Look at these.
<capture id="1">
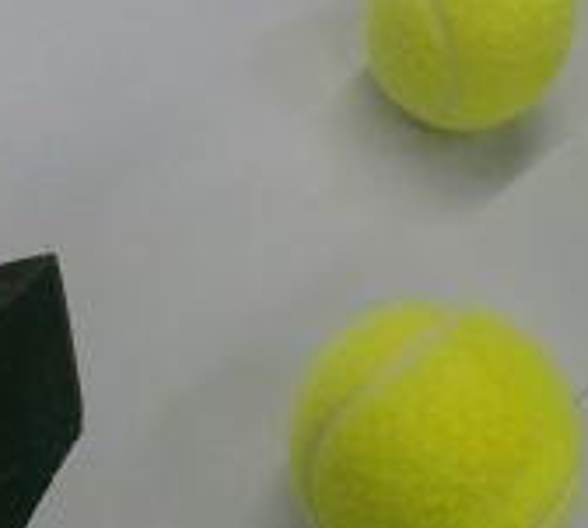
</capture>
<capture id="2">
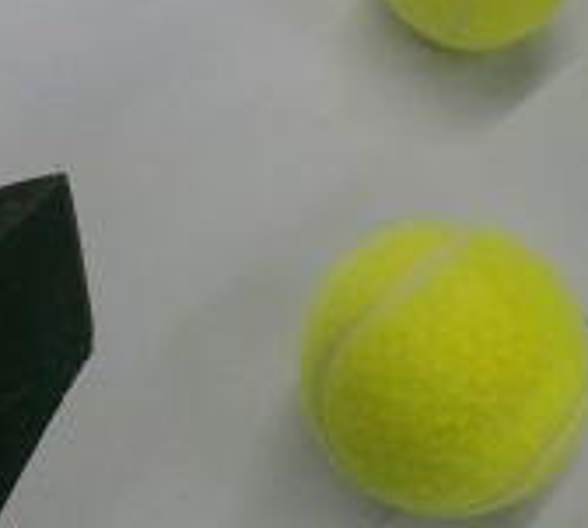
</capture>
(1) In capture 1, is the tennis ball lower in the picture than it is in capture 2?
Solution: yes
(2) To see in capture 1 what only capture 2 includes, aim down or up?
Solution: down
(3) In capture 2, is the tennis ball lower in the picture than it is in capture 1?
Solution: no
